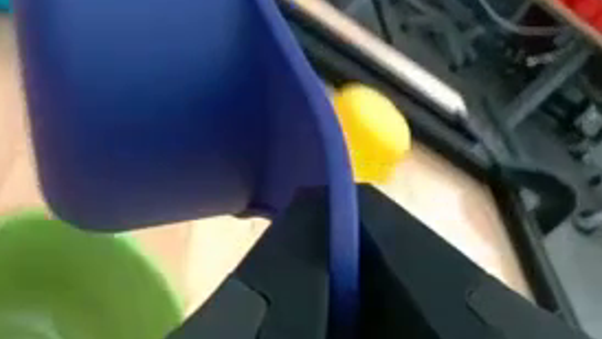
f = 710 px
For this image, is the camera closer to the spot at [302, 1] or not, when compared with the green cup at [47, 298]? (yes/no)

No

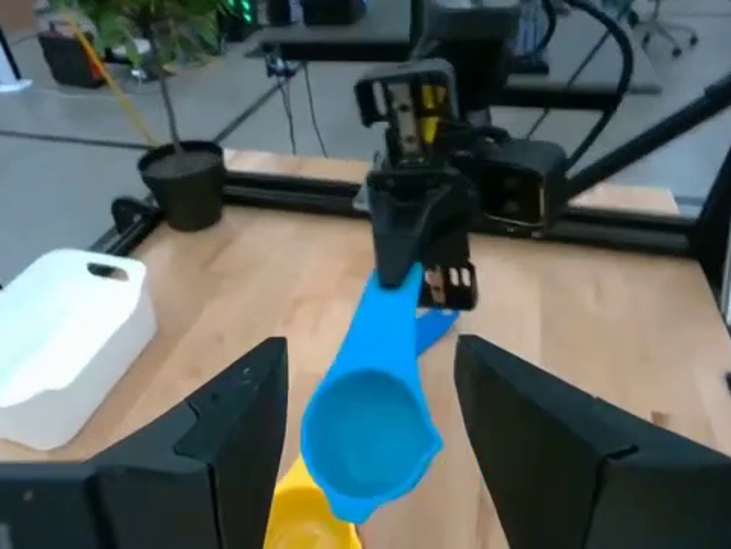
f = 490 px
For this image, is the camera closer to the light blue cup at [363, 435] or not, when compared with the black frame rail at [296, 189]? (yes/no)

Yes

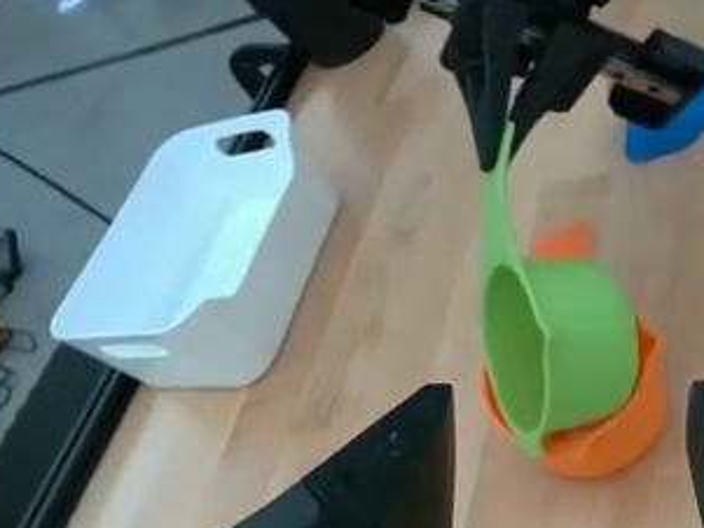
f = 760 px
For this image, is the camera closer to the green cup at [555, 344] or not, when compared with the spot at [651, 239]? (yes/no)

Yes

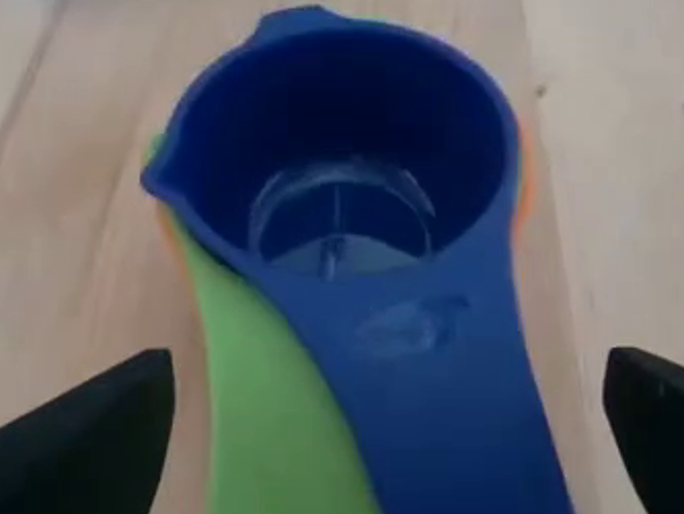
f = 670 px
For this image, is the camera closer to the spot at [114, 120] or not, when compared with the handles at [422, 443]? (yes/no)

No

